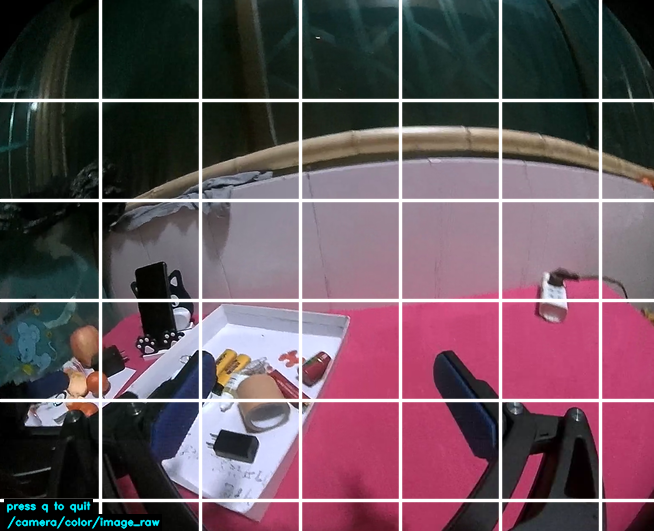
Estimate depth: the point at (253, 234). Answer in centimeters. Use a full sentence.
The scene depth at the point at (253, 234) is 44 centimeters.
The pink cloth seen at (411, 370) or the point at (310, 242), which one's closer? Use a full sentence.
Of the two, the point at (310, 242) and the pink cloth seen at (411, 370), the one nearest the camera is the pink cloth seen at (411, 370).
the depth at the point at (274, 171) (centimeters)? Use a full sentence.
Along the camera's viewing axis, the point at (274, 171) is 43 centimeters out.
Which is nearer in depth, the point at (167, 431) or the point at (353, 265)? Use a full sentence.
Comparing the point at (167, 431) and the point at (353, 265), the smaller distance from the camera belongs to the point at (167, 431).
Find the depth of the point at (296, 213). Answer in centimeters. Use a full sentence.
In camera coordinates, the point at (296, 213) has a depth of 42 centimeters.
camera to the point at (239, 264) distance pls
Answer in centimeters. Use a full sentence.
The estimated depth of the point at (239, 264) from the camera is 46 centimeters.
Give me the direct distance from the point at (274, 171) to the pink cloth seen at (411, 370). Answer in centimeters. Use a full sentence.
Measured in 3D, the distance from the point at (274, 171) to the pink cloth seen at (411, 370) is 38 centimeters.
